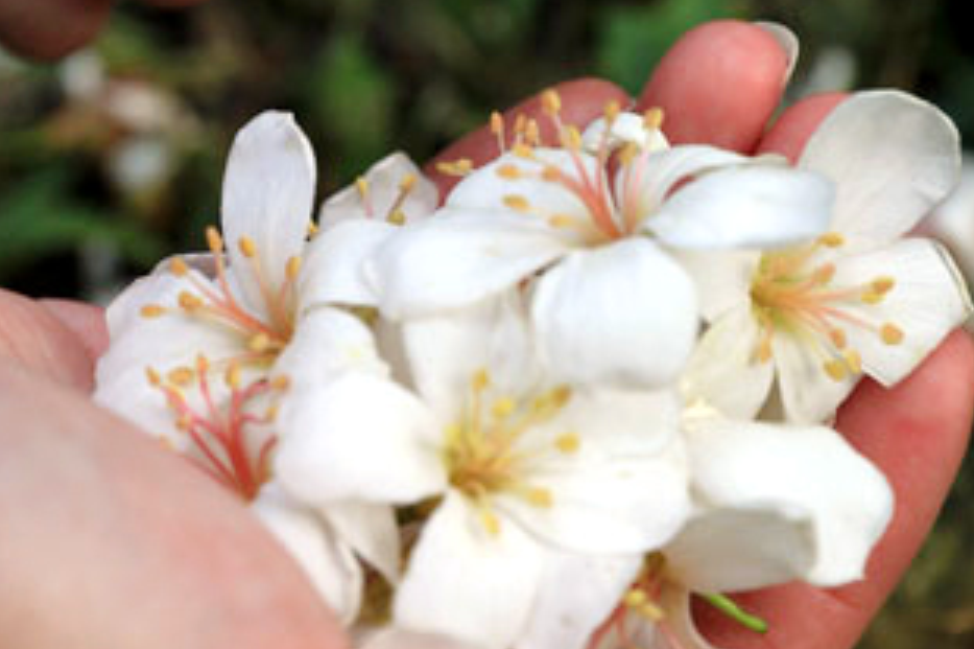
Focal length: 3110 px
- length of the white flower at column 599, row 239 (centimetres): 4
- camera range to the pile of white flowers (centimetres): 30
- distance camera to the white petal at column 793, row 493 (centimetres): 29
